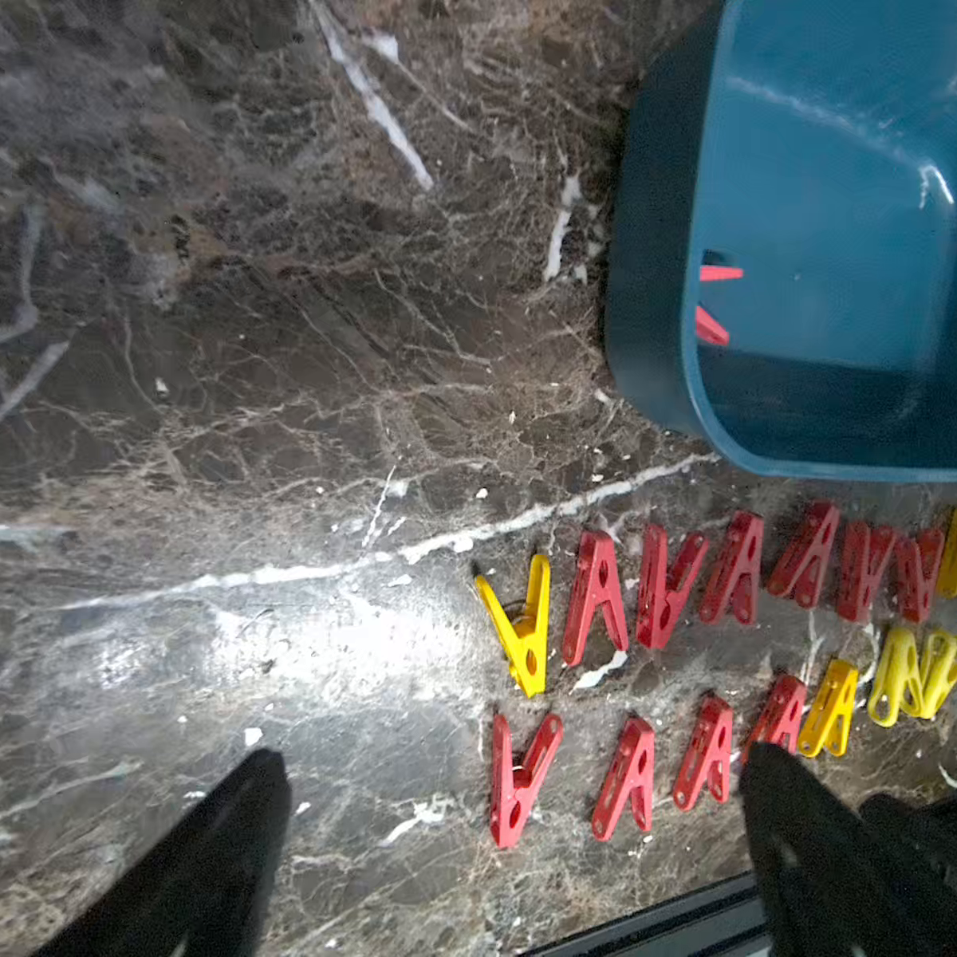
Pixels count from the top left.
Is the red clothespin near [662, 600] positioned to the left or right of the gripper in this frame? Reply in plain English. Aligning the TCP with the red clothespin near [662, 600] requires a shift to the right.
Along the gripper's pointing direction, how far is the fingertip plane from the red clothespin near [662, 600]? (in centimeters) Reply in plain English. Measured along the approach axis, the fingertips are short of the red clothespin near [662, 600] by 13.2 cm.
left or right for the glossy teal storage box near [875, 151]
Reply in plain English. The side of the gripper that the glossy teal storage box near [875, 151] is on is the right.
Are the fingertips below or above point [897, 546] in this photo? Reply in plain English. The fingertips appear below point [897, 546] in the photo.
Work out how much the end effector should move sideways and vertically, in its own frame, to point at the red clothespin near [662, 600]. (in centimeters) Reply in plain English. The alignment correction needed for the red clothespin near [662, 600] in the gripper's own frame is 7.1 cm right and 7.6 cm down.
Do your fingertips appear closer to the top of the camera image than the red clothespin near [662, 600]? No.
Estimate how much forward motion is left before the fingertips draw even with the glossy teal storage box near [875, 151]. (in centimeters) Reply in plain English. The forward offset of the glossy teal storage box near [875, 151] from the gripper's fingertips along the gripper's axis is 24.3 cm.
